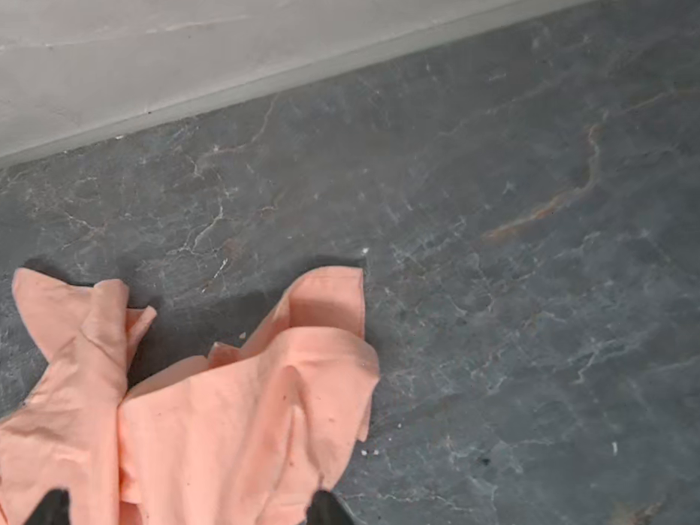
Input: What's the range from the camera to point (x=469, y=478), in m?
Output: About 0.351 metres.
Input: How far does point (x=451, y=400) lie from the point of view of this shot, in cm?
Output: Close to 36.6 centimetres.
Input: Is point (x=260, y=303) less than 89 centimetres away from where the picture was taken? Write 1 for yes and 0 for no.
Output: 1
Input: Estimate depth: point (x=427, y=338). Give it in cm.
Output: Roughly 38.0 centimetres.
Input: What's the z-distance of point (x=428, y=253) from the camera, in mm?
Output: The camera is 400 millimetres from point (x=428, y=253).
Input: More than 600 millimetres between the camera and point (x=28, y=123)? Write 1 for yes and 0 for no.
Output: 0
